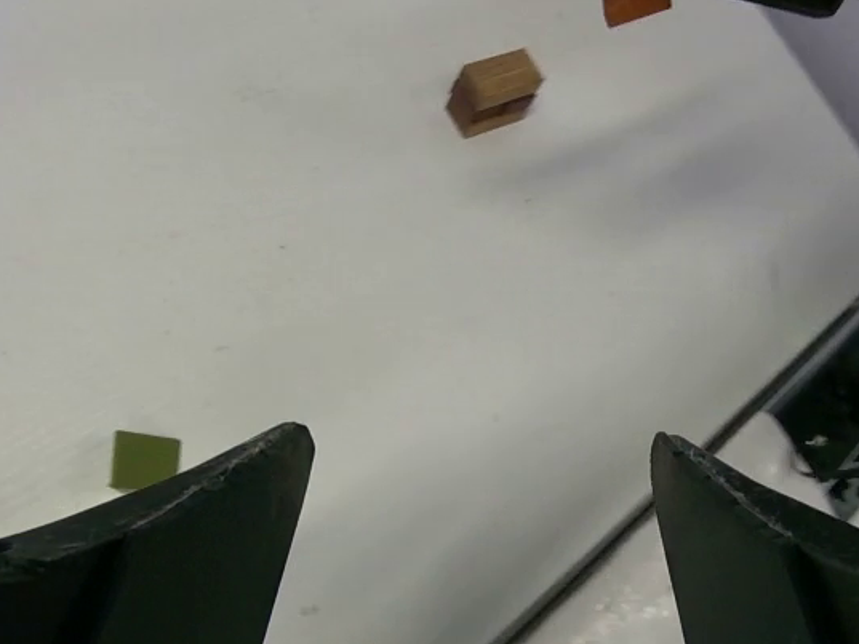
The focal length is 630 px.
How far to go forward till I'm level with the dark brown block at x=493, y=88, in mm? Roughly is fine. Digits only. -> 359
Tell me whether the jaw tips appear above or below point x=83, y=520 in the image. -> above
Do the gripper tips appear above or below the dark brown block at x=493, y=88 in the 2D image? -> below
